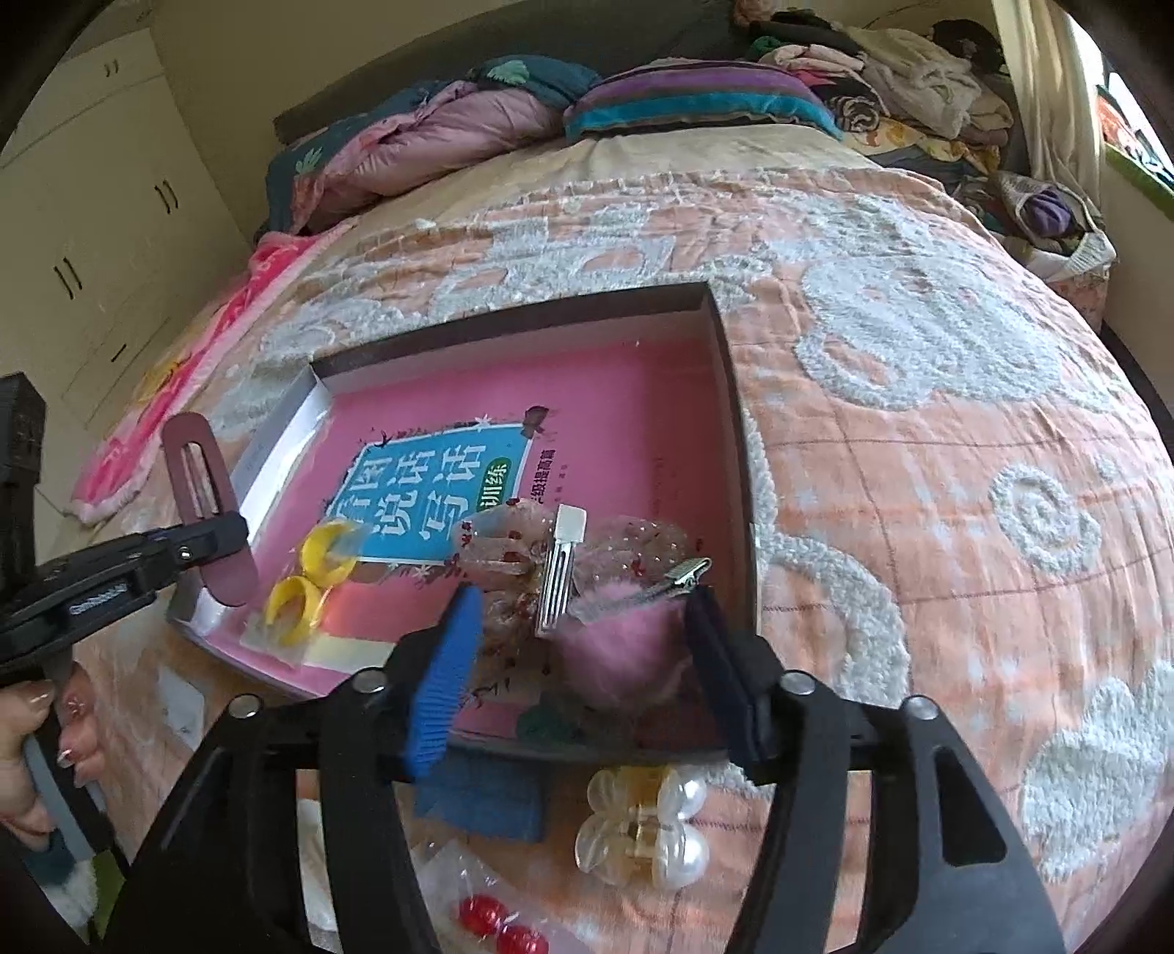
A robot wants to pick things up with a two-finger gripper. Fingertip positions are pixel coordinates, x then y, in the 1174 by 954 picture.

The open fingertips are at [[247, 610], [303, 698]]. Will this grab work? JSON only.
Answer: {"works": false, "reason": "slips"}

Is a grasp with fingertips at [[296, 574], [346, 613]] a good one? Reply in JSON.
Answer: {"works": true}

